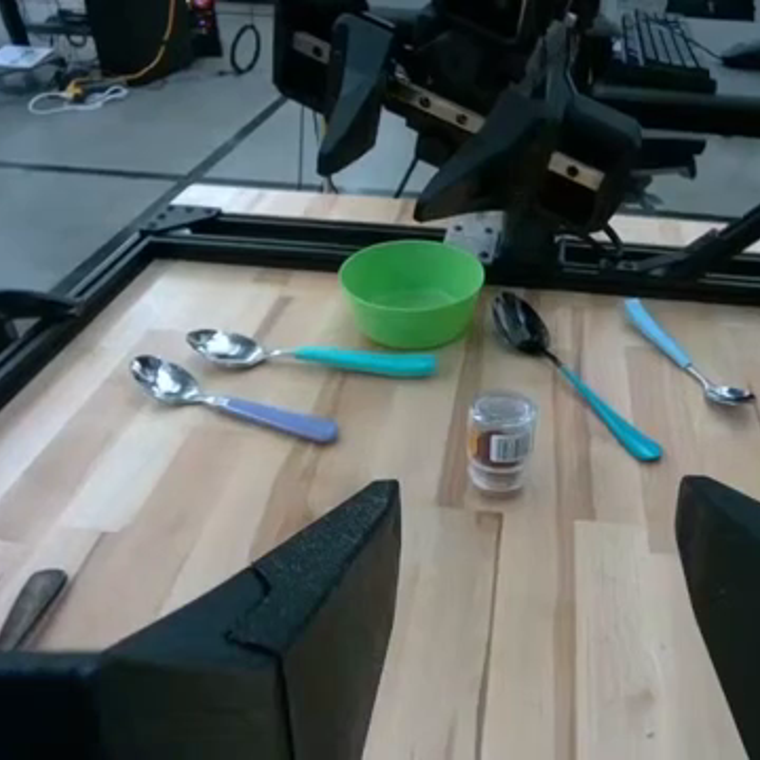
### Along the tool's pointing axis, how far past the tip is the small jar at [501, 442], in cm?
About 27.1 cm.

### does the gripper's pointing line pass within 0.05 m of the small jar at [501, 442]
No

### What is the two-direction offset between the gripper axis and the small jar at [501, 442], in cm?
Right 0.2 cm, down 11.3 cm.

